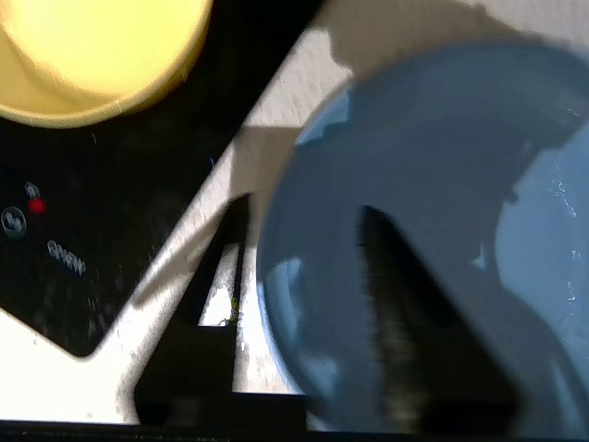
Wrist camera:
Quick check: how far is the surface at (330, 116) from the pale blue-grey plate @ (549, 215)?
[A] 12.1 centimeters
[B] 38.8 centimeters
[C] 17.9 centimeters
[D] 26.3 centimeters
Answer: A
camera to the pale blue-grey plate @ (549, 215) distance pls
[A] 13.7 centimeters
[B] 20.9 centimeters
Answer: B
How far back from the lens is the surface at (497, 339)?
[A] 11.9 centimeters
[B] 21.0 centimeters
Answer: B
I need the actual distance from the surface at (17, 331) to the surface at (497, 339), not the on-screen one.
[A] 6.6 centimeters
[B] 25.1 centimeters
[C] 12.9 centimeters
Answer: B
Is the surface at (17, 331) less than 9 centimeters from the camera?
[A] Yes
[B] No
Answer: B
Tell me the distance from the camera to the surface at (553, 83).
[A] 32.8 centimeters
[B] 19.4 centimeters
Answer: B
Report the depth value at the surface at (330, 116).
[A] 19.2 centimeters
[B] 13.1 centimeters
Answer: A
